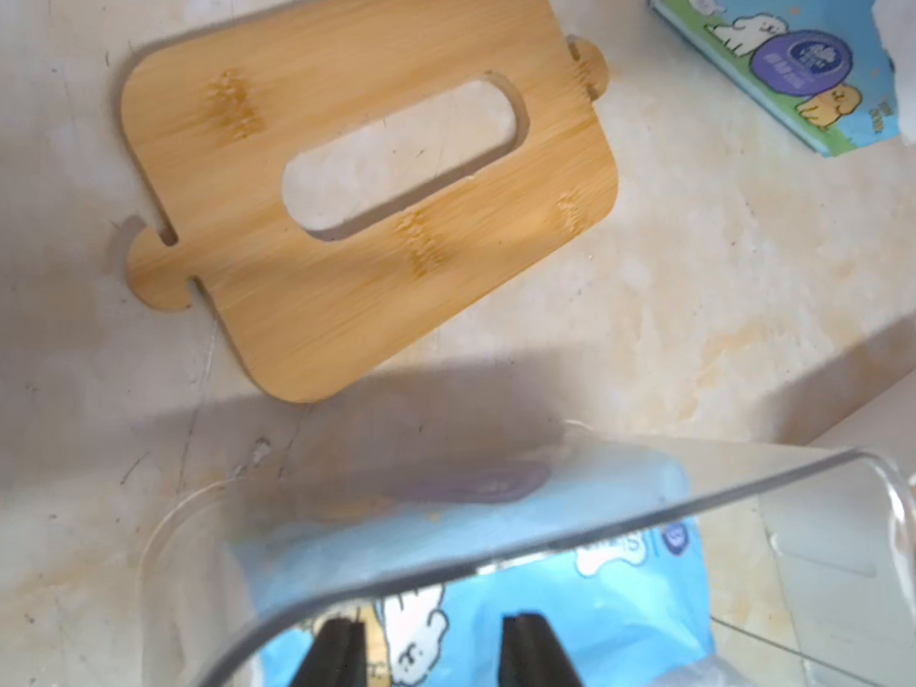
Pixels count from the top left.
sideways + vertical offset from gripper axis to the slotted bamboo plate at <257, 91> left by 2.1 inches, up by 2.3 inches
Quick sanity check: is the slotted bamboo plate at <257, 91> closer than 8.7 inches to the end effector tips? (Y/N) Y
